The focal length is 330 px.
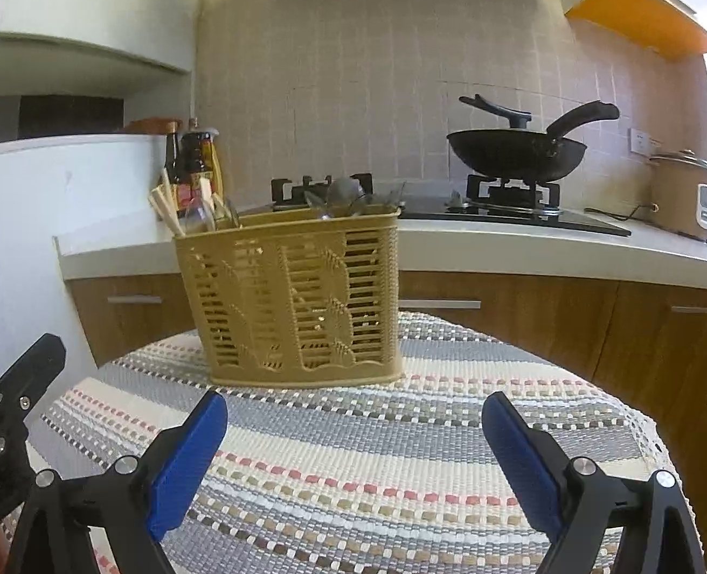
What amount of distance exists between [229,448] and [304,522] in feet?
0.289

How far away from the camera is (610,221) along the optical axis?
1.981ft

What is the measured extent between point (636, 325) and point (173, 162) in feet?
3.511

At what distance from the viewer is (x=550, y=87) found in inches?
29.20

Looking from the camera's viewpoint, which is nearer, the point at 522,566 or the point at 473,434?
the point at 522,566

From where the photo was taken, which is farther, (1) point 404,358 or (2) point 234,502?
(1) point 404,358

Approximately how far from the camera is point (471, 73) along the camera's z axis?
77.7 cm

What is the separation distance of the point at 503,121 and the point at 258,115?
73.0 centimetres

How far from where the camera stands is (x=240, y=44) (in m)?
0.820

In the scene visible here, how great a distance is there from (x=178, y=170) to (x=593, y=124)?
4.025ft

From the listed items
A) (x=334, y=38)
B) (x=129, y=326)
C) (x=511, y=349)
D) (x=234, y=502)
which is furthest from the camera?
(x=334, y=38)

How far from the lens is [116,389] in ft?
0.917

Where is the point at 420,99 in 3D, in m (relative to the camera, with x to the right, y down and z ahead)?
(0.187, -0.540, 0.829)

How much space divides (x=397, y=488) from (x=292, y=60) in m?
1.068

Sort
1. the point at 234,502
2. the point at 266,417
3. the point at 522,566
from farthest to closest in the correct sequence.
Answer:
the point at 266,417 > the point at 234,502 > the point at 522,566

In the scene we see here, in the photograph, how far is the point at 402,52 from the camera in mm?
784

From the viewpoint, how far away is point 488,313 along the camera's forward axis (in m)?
0.412

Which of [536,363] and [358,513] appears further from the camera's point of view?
[536,363]

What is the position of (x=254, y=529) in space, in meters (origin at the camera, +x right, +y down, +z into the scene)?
(-0.059, 0.141, 0.150)

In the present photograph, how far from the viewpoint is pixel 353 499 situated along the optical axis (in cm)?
17.1

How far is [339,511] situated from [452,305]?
30.0 cm

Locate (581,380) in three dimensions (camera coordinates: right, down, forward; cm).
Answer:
(21.0, 8.3, 24.4)

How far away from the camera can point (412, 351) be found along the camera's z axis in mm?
321
